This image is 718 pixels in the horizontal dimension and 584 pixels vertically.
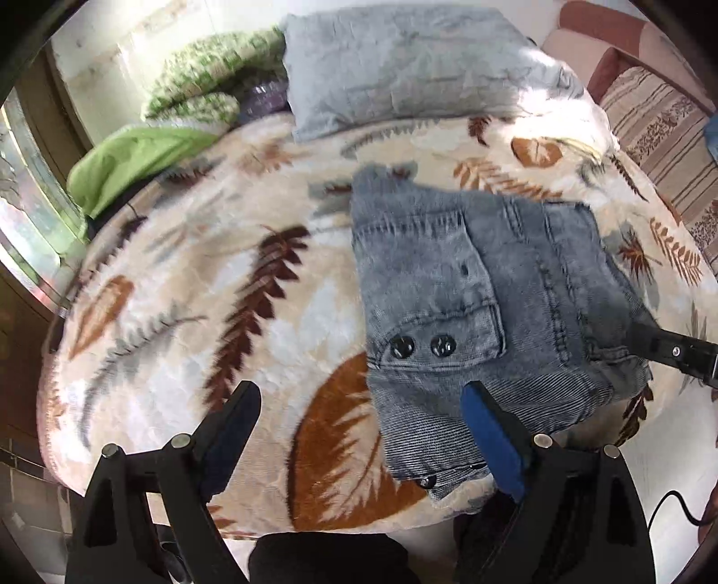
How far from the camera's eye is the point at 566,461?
5.5cm

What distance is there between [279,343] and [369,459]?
0.358 ft

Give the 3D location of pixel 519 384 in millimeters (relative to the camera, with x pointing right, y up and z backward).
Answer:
(86, -40, -124)

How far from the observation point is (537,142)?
379 mm

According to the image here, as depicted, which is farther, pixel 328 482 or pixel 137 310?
pixel 137 310

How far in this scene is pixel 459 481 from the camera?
0.408 feet

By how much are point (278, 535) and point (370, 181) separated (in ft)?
1.038

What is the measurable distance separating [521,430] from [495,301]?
9.0cm

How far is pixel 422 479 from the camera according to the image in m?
0.127

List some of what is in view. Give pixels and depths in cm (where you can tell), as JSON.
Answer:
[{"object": "striped sofa", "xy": [664, 126]}, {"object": "grey quilted pillow", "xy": [404, 58]}, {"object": "leaf-patterned blanket", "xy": [202, 292], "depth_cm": 24.6}]

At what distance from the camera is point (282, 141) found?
44.1cm

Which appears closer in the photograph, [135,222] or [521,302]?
[521,302]

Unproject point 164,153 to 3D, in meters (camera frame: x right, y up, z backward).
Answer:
(-0.384, 0.309, -0.380)

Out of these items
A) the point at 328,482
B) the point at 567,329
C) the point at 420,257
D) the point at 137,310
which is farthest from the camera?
the point at 137,310

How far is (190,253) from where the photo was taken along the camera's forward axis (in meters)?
0.266

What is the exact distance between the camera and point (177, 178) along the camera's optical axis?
1.368 ft

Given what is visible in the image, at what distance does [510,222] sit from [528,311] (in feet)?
0.269

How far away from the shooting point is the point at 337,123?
424mm
